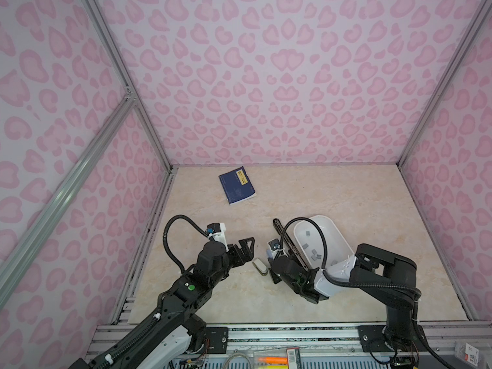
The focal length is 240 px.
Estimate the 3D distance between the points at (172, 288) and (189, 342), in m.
0.178
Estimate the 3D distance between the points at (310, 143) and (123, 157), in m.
0.796
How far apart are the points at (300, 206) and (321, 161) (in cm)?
31.3
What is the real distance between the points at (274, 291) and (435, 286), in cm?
56.5
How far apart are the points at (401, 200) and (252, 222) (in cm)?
67.3
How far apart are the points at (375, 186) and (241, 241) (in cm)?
73.9
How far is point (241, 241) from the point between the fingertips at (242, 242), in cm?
9.9
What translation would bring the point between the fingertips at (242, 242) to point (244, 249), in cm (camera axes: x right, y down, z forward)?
1.7, -0.3, -9.9
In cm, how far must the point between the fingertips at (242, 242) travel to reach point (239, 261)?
10.8
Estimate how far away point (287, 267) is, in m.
0.690
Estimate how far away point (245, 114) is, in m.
1.057
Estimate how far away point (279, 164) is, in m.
1.258
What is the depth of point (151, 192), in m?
1.136
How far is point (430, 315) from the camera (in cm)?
80.9
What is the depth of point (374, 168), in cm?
121.6
